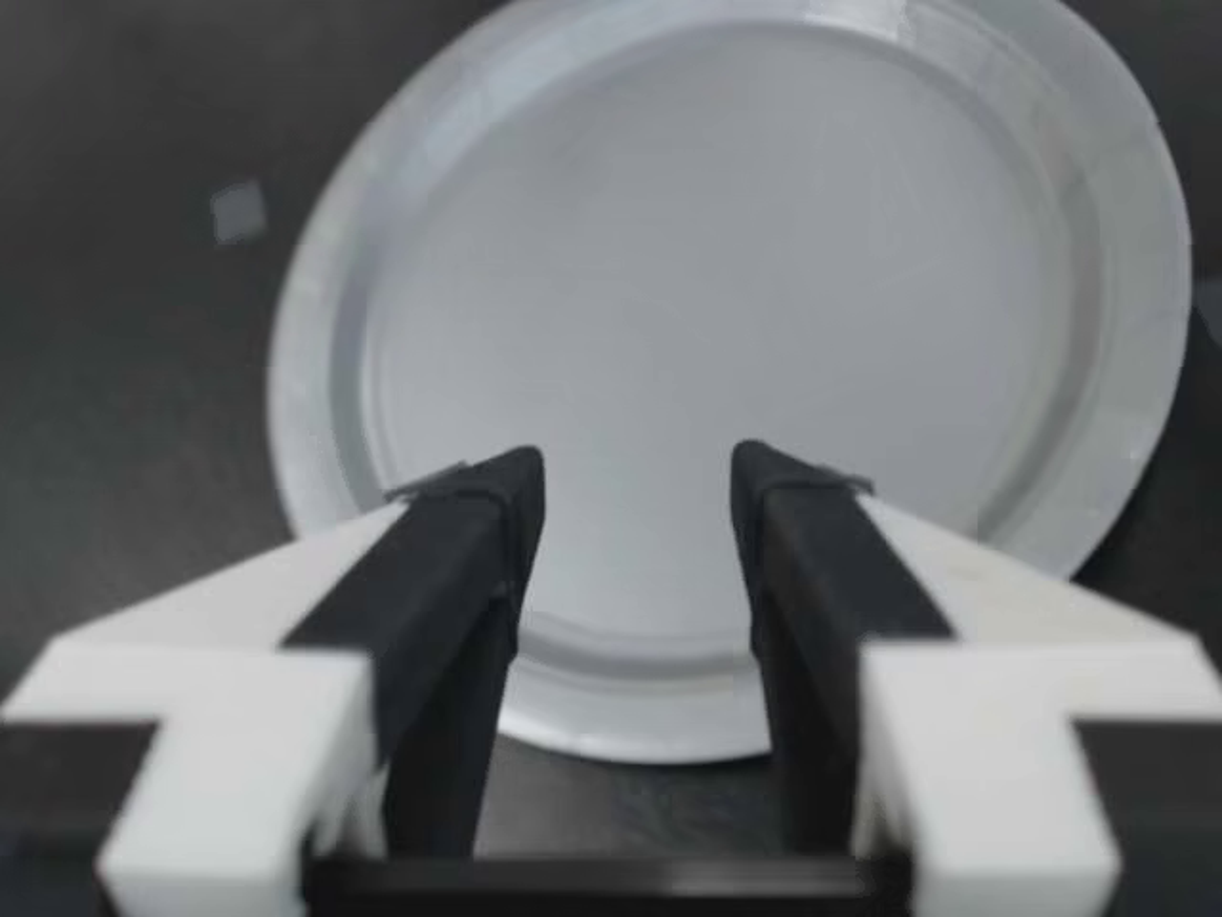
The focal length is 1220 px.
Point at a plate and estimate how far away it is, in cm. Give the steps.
Position in the image: (871, 237)
Opposite edges: (270, 381), (1175, 381)
Span in pixels = 1175 - 270 = 905 px
Real span ~ 24.7 cm
Distance = focal length * real span / span in pixels = 1220 * 24.7 / 905 = 33.3 cm
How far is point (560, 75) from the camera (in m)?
0.393
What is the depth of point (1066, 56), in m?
0.334
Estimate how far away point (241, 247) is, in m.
0.410
